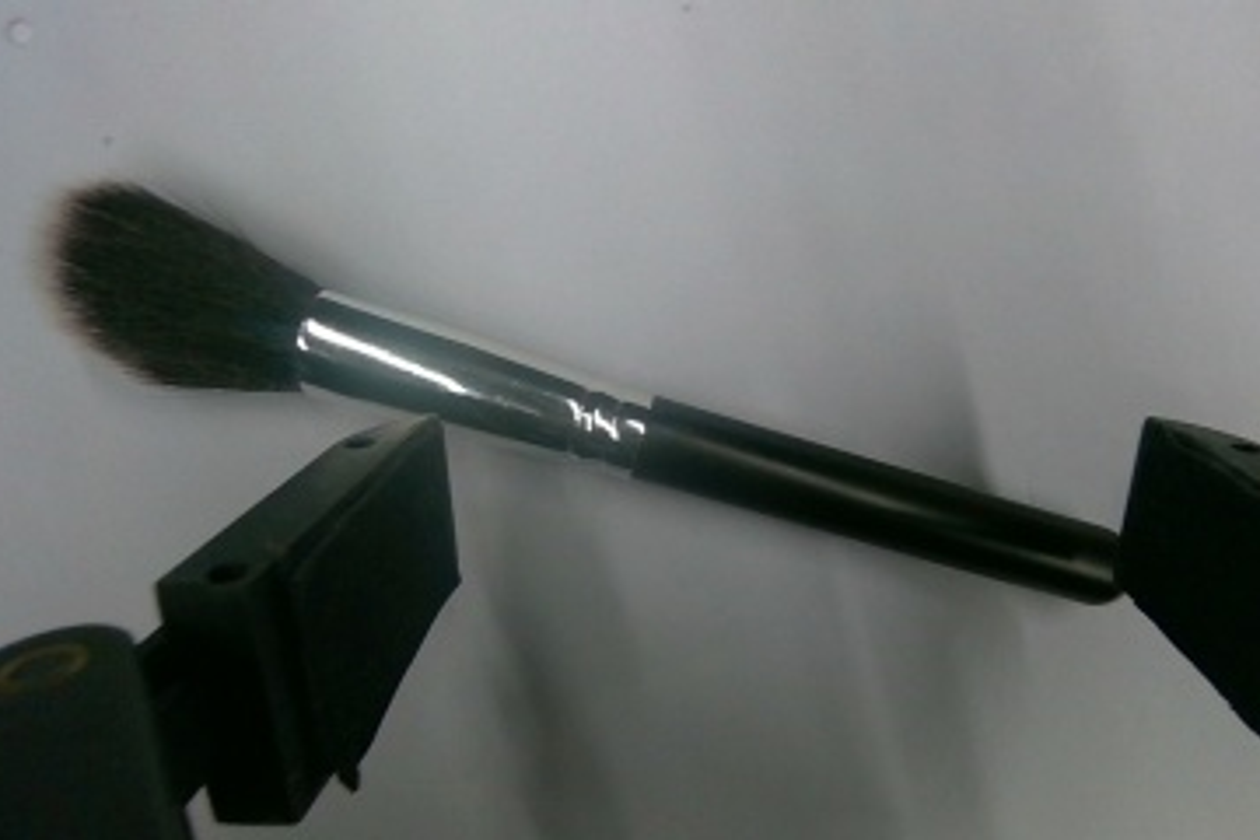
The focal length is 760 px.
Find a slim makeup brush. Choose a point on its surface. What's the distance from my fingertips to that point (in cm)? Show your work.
Where the fingertips would meet: at (776, 463), depth ~ 11.2 cm
Slim makeup brush: at (208, 320), depth ~ 9.8 cm
Forward = object depth - fingertip depth = 9.8 - 11.2 = -1.4 cm
Right of the fingertips ~ -7.5 cm
Down from the fingertips ~ -1.9 cm
Distance = sqrt(forward**2 + right**2 + down**2) = sqrt((-1.4)**2 + (-7.5)**2 + (-1.9)**2) = 7.9 cm
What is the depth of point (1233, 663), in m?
0.075
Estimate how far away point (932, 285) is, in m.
0.114
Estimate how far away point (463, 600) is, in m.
0.113
